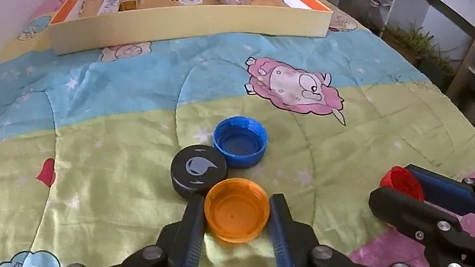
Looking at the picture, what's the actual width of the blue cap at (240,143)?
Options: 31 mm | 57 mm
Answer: 31 mm
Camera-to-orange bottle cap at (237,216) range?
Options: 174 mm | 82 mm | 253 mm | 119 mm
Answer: 119 mm
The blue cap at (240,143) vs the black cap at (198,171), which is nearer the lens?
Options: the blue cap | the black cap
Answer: the black cap
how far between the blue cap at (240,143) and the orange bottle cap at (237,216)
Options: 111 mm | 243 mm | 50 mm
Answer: 50 mm
